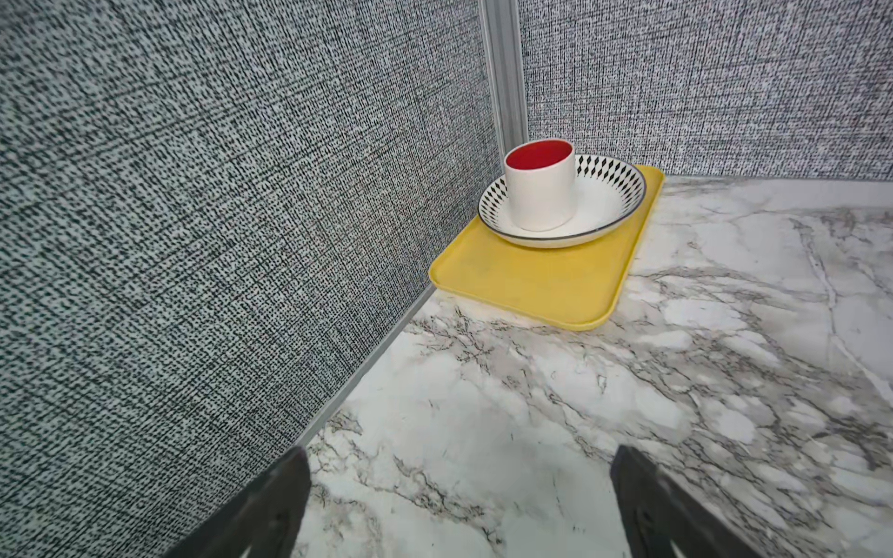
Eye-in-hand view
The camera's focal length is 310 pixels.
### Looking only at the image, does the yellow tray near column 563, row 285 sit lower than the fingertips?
no

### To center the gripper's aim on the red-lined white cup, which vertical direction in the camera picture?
up

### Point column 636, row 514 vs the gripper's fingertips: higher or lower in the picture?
lower

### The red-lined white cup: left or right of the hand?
right

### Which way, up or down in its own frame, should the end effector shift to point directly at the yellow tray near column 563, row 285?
down

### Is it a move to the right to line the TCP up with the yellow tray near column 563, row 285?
yes

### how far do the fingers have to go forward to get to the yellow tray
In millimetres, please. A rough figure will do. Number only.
230

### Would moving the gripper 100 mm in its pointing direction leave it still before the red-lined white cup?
yes

